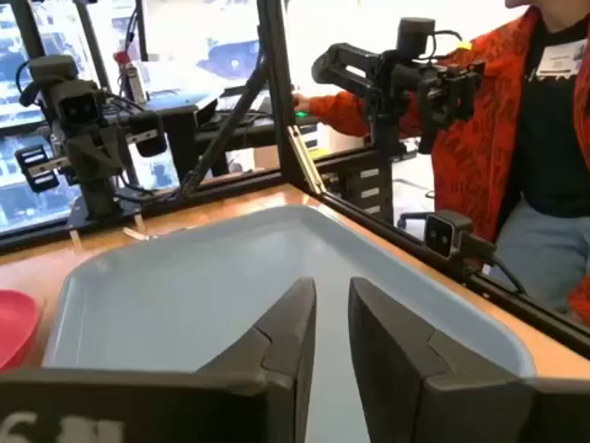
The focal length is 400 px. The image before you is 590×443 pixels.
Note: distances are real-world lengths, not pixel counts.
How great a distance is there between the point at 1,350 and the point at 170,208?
43.4 cm

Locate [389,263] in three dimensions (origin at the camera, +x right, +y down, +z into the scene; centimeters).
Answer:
(10.6, 4.8, 45.1)

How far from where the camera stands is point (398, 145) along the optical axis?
98.9 cm

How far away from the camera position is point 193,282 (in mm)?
536

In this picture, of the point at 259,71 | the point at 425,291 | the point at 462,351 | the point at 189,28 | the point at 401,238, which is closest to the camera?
the point at 462,351

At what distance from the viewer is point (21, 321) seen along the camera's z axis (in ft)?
1.603

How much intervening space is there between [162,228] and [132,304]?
26.8cm

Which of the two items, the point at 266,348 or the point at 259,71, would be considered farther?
the point at 259,71

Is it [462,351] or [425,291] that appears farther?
[425,291]

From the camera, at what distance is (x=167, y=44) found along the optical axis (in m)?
1.196

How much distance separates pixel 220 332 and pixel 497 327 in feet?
0.892

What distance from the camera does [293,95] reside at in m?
0.823

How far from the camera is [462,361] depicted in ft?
0.200

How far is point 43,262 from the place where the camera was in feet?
2.239

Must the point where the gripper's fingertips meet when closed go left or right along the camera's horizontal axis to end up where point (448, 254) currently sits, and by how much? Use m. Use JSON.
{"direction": "right", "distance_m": 0.163}

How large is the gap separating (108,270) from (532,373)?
53.3 centimetres

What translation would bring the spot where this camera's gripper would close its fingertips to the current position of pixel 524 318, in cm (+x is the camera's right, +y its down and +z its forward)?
(20.5, 7.0, 26.1)

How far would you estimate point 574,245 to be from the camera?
62.5 cm

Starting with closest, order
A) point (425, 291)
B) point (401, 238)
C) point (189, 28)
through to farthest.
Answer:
point (425, 291)
point (401, 238)
point (189, 28)

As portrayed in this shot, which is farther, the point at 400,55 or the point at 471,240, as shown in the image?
the point at 400,55

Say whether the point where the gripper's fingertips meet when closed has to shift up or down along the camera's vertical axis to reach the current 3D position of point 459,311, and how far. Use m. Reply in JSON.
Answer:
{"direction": "down", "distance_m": 0.060}

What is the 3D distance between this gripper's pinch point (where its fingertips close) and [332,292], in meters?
0.371

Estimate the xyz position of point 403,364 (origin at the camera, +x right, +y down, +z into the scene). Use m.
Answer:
(0.017, 0.023, 0.062)

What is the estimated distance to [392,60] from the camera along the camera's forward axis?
940 millimetres

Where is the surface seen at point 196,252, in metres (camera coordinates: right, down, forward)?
(-0.156, 0.049, 0.624)

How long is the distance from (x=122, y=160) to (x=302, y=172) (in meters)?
0.377

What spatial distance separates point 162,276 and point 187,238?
0.089 meters
